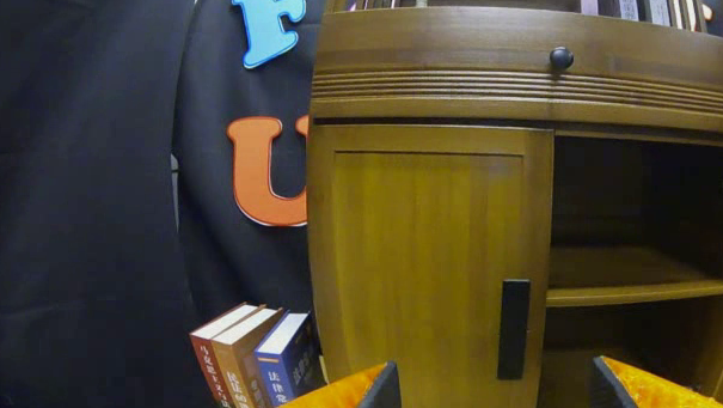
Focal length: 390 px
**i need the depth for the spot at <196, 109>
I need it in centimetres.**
~93.9 cm

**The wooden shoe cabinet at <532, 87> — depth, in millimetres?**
~339 mm

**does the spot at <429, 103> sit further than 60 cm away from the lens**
Nope

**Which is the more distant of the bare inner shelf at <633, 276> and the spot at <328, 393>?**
The bare inner shelf at <633, 276>

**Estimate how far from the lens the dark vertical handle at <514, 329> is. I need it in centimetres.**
~36.6 cm

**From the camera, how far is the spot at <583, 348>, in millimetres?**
~640 mm

